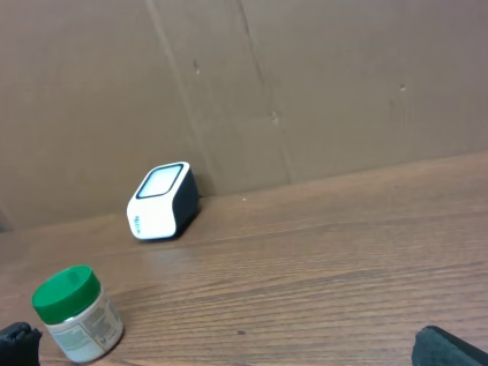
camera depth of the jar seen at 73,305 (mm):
367
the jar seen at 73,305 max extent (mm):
98
